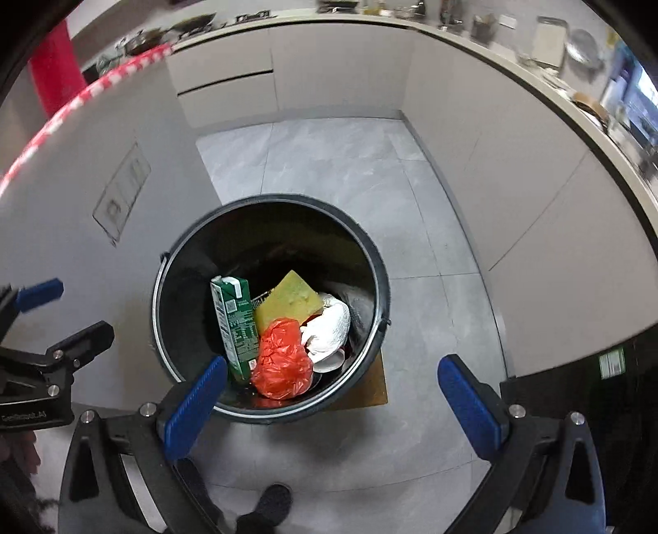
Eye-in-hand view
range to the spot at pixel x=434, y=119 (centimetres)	107
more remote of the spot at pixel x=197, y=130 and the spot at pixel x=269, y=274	spot at pixel x=197, y=130
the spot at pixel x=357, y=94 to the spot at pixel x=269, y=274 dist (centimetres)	162
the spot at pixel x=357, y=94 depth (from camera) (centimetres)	136
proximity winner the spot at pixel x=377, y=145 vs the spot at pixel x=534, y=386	spot at pixel x=534, y=386
